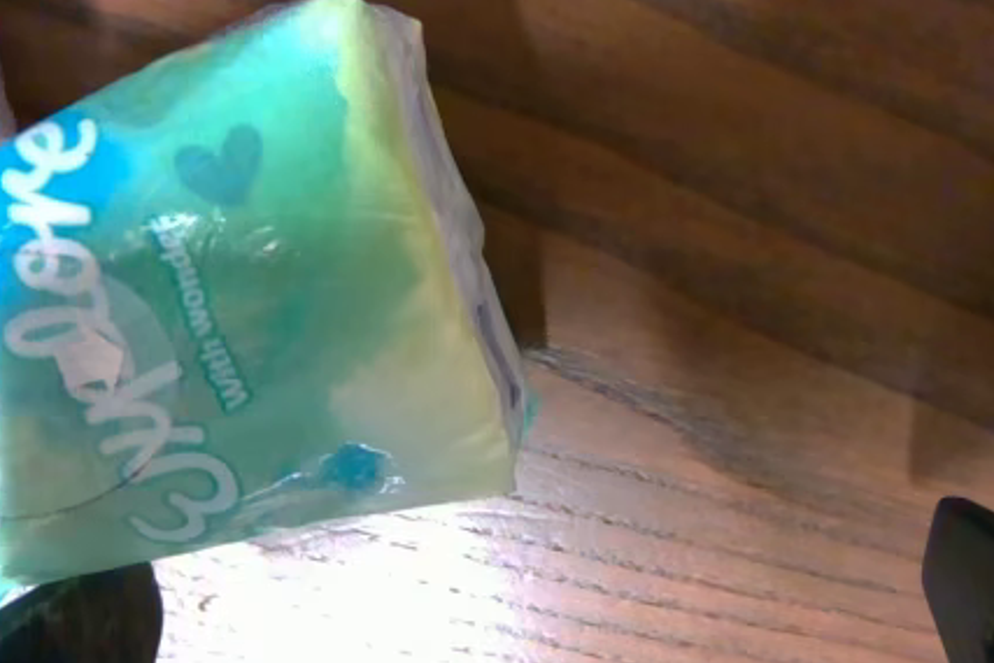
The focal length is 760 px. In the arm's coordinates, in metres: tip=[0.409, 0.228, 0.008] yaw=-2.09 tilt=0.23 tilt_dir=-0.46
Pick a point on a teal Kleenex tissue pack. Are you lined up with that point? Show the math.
Teal Kleenex tissue pack: pixel (147, 350)
Where the gripper would land: (517, 533)
Gap right in the image ≈ -0.032 m
Gap up in the image ≈ 0.036 m
Image right, in the arm's axes = (cos(yaw), sin(yaw)) = (cos(-2.09), sin(-2.09)) = (-0.496, -0.868)
Image up, in the arm's axes = (-sin(yaw), cos(yaw)) = (0.868, -0.496)
Move = gap right * image right + gap up * image up = -0.032 * (-0.496, -0.868) + 0.036 * (0.868, -0.496) = (0.047, 0.010) m
New position = tip + move = (0.409, 0.228) + (0.047, 0.010) = (0.456, 0.238) m
Length of the move = sqrt(0.047^2 + 0.010^2) = 0.048 m
Lined up (within 0.02 m)? 0.048 >= 0.02, so no
